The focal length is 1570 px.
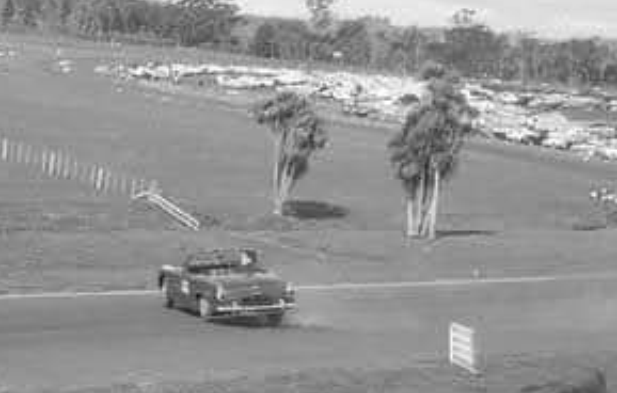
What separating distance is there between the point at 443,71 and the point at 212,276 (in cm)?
2572

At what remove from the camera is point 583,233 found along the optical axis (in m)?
57.4

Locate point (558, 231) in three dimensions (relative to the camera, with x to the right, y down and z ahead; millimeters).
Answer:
(9053, 1316, 58680)

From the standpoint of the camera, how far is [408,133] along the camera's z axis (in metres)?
54.6

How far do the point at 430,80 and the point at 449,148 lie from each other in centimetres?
259

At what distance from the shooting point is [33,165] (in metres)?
66.0

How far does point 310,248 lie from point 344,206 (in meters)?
17.6

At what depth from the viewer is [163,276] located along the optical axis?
33261 mm

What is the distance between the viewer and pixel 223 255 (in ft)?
107

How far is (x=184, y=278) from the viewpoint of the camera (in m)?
32.4

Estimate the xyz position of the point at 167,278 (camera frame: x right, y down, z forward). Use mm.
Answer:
(-2980, 1740, 33175)

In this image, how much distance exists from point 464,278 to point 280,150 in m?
17.6

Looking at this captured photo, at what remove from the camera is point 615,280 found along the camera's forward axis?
45.6 metres

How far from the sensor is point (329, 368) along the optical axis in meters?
27.4

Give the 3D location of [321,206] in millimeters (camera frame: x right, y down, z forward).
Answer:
(504, 396, 64262)

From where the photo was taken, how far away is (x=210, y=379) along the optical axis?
25337mm
